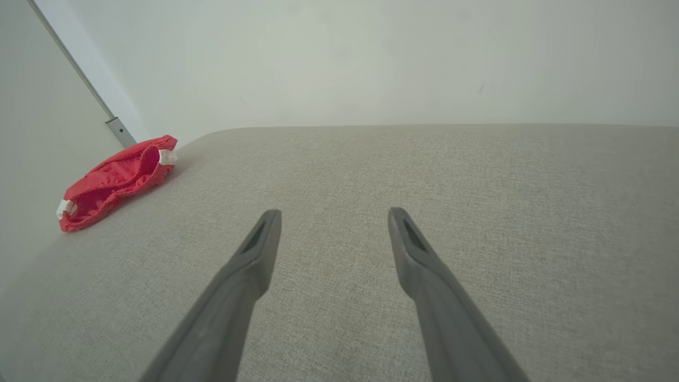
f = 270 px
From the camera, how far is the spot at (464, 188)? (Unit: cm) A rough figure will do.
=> 25 centimeters
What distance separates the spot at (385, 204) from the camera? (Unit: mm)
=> 256 millimeters
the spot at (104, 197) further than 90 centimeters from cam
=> no
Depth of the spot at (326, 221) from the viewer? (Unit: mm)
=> 256 millimeters
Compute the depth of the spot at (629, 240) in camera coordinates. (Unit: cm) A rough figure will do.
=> 17 centimeters
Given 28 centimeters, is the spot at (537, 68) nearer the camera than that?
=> no
